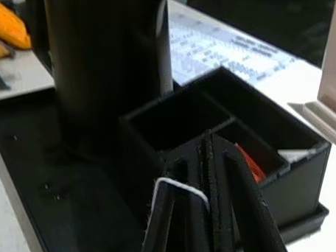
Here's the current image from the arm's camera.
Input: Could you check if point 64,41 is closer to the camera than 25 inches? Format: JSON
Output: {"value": true}
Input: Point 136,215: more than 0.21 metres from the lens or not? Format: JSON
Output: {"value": true}
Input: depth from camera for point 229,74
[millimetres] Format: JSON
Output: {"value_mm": 487}
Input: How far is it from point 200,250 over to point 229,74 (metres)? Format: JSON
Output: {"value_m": 0.410}
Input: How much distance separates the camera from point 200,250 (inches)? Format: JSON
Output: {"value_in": 3.5}
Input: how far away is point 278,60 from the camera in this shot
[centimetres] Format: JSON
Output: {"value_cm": 72.2}
